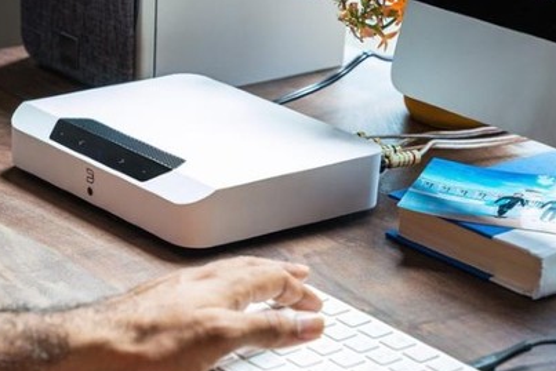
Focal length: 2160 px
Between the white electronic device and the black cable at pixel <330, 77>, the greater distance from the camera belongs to the black cable.
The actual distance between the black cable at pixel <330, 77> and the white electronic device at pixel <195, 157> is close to 0.4 m.
